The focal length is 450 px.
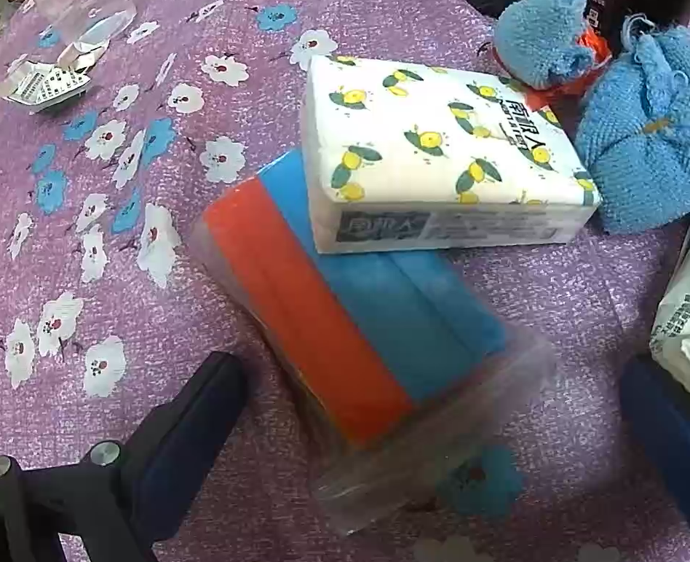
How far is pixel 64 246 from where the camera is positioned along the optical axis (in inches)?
6.30

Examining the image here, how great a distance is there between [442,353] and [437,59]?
125 millimetres

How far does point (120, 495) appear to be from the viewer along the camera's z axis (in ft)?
0.221

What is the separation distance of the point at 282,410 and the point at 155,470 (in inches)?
1.65

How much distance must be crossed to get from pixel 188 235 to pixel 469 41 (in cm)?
13.6

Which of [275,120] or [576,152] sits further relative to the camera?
[275,120]

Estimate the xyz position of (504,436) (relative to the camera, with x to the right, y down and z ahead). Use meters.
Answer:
(0.039, 0.041, 0.105)

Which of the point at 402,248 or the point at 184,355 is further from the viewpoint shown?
the point at 184,355

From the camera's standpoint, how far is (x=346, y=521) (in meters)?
0.097

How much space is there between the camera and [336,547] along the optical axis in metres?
0.101

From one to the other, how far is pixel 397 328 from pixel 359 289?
1.3 cm

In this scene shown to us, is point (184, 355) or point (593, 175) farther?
point (184, 355)

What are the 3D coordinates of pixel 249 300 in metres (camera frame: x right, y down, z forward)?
(-0.025, 0.005, 0.115)

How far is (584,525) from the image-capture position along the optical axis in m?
0.090

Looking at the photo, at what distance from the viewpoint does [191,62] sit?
0.176 metres

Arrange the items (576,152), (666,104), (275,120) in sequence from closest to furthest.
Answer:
(666,104)
(576,152)
(275,120)

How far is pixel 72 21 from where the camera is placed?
0.679 feet

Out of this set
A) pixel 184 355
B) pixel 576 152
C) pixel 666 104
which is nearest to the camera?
pixel 666 104

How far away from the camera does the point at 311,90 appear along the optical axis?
107mm

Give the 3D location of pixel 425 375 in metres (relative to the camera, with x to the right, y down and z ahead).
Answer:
(0.018, 0.022, 0.100)

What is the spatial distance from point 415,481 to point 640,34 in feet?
0.436

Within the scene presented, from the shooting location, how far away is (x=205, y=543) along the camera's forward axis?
0.352 feet

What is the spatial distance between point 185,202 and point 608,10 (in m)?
0.171
